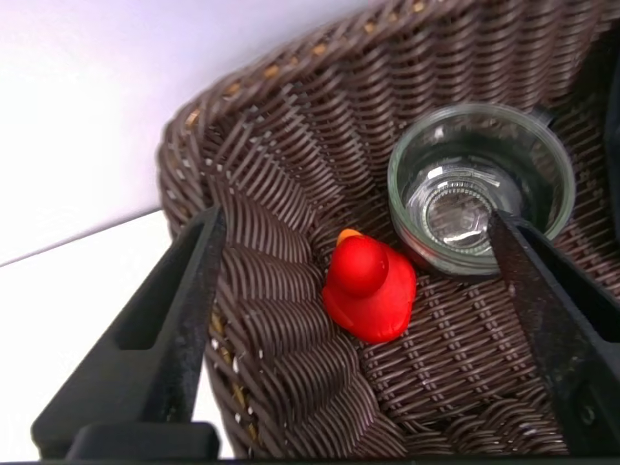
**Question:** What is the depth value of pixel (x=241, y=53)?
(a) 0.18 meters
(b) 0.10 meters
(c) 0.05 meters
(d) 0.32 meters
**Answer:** (a) 0.18 meters

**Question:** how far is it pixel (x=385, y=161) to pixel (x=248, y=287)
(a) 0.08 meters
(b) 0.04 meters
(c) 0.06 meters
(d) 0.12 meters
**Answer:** (d) 0.12 meters

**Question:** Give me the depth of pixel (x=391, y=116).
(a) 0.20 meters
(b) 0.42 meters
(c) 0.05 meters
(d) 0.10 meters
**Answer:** (a) 0.20 meters

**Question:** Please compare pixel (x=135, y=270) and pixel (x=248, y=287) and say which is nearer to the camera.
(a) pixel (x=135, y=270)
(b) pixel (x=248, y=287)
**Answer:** (b) pixel (x=248, y=287)

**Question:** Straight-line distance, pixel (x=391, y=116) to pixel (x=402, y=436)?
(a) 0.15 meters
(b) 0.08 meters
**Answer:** (a) 0.15 meters

